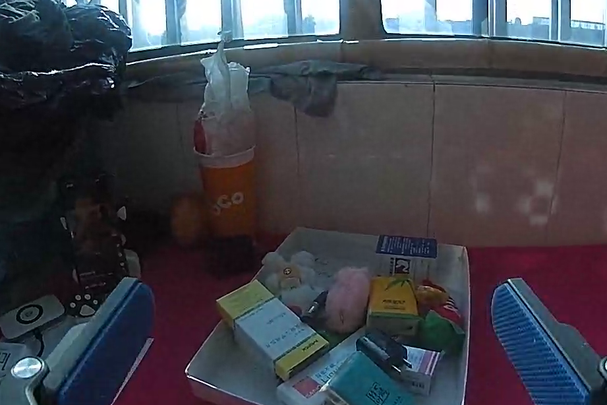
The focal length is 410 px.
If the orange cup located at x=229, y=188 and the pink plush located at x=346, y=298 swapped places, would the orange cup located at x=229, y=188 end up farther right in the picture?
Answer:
yes
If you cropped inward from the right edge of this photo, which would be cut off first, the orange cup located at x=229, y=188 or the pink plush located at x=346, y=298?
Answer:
the pink plush
